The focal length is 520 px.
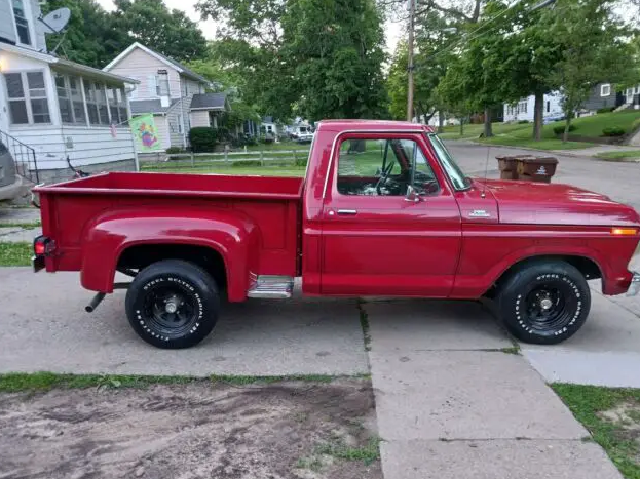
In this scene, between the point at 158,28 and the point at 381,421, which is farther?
the point at 158,28

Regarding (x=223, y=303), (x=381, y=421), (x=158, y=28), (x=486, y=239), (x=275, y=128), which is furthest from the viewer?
(x=275, y=128)

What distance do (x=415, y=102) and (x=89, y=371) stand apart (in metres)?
60.9

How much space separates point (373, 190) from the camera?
14.5 feet

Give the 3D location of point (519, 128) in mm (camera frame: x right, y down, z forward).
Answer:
(19304, -10745, 49788)

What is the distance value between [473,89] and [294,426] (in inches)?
1518

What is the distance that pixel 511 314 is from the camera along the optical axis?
4432 mm

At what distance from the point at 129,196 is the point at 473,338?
3.22m

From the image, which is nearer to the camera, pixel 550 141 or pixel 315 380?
pixel 315 380

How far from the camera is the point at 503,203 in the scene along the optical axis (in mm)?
4270

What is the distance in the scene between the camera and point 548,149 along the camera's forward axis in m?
29.5

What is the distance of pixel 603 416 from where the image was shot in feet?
11.1

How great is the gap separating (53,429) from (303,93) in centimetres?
2847

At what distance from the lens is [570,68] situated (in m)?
27.8

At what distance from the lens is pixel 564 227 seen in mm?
4220

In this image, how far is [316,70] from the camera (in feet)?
89.6

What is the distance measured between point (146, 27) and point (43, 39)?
4007 centimetres

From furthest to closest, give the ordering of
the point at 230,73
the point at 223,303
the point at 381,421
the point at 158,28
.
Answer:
the point at 158,28, the point at 230,73, the point at 223,303, the point at 381,421

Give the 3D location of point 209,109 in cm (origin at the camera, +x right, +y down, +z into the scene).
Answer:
(-795, -935, 3696)

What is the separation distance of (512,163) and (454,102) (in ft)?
104

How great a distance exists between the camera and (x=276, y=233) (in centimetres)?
440

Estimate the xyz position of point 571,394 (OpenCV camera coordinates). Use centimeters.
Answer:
(177, 109, 362)
